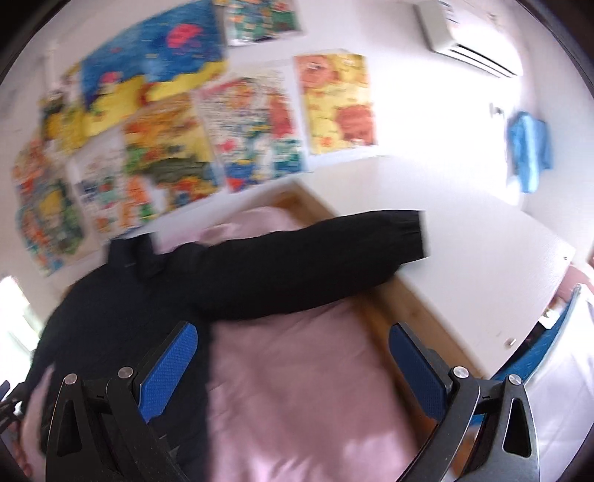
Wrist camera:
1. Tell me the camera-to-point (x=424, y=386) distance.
It's about 6.7 centimetres away.
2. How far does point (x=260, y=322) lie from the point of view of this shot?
Point (x=260, y=322) sits about 37.3 centimetres away.
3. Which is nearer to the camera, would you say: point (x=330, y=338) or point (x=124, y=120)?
Point (x=330, y=338) is in front.
